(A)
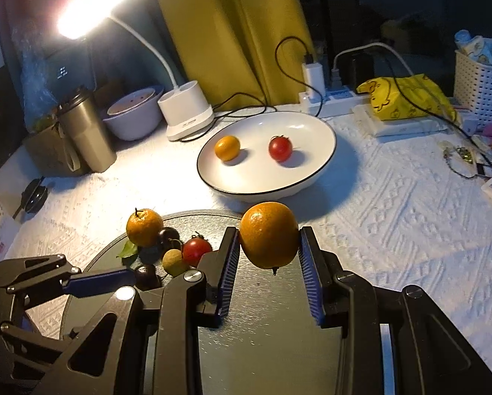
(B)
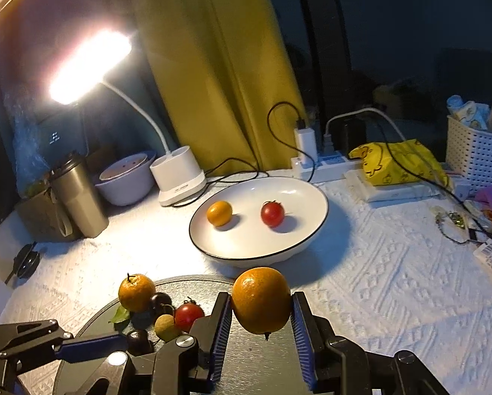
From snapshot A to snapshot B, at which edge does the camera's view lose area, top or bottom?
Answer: bottom
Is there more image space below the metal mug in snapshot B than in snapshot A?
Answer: no
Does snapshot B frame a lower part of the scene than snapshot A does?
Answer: no
